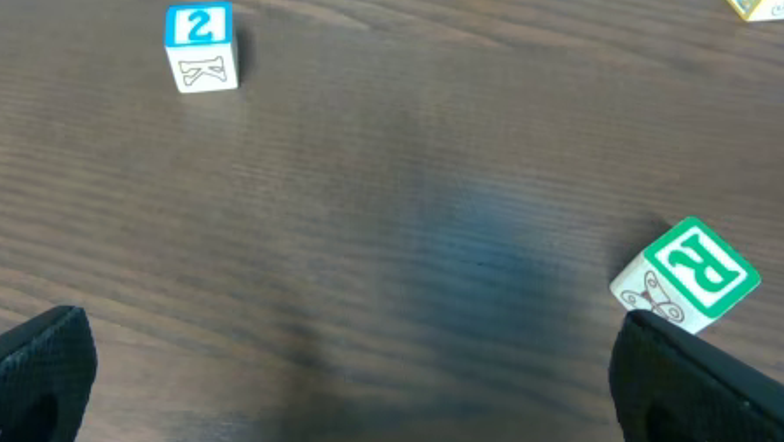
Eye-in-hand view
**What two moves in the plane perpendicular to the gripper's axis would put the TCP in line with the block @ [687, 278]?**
Right: 11.5 centimetres, down: 5.4 centimetres.

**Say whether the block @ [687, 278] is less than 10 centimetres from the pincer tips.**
No.

